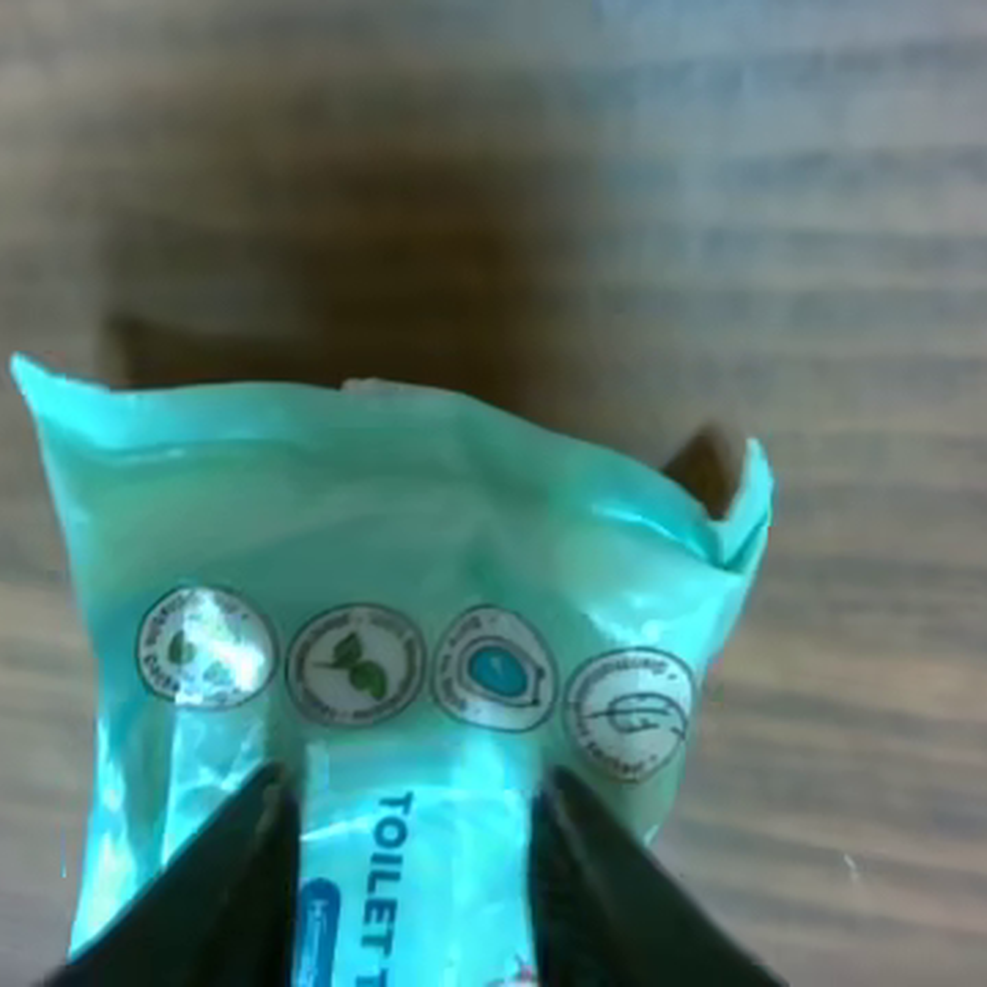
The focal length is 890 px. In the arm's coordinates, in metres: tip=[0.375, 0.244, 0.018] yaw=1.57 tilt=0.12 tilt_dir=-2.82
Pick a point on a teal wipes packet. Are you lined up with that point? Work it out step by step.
Teal wipes packet: pixel (393, 574)
Where the gripper would land: (406, 816)
Offset right in the image ≈ -0.002 m
Offset up in the image ≈ 0.027 m
Image right, in the arm's axes = (cos(yaw), sin(yaw)) = (cos(1.57), sin(1.57)) = (0.001, 1.000)
Image up, in the arm's axes = (-sin(yaw), cos(yaw)) = (-1.000, 0.001)
Move = offset right × image right + offset up × image up = -0.002 × (0.001, 1.000) + 0.027 × (-1.000, 0.001) = (-0.027, -0.002) m
Goal = tip + move = (0.375, 0.244) + (-0.027, -0.002) = (0.348, 0.242) m
Distance to move = √((-0.027)² + (-0.002)²) = 0.027 m
Lined up (within 0.02 m)? 0.027 ≥ 0.02, so no
